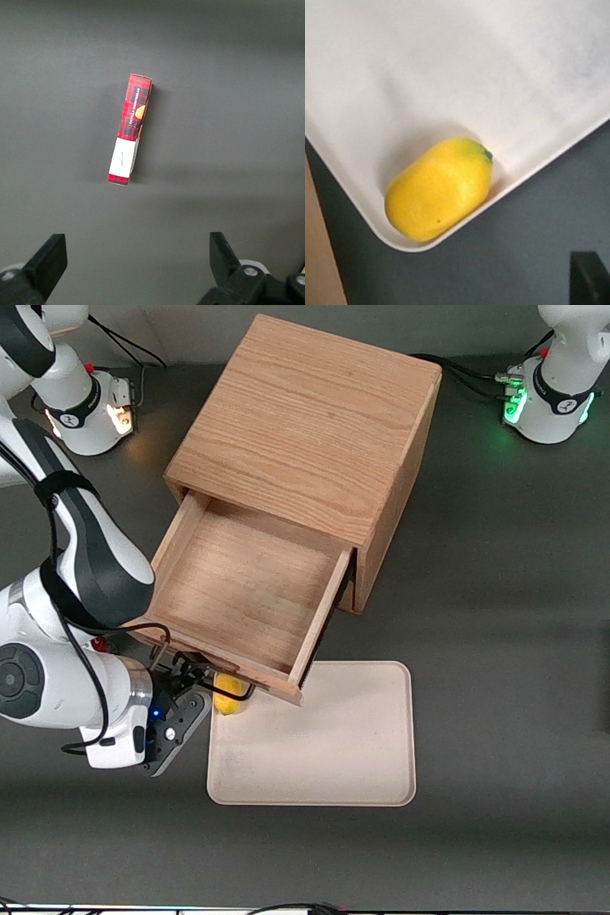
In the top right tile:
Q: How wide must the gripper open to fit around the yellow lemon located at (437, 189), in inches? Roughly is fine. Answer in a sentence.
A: The true width of the yellow lemon located at (437, 189) is 2 in.
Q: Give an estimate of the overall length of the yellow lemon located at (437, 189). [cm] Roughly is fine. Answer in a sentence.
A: From one end to the other, the yellow lemon located at (437, 189) is roughly 8 cm.
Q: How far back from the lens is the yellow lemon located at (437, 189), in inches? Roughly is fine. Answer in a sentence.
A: Along the camera's viewing axis, the yellow lemon located at (437, 189) is 13 in out.
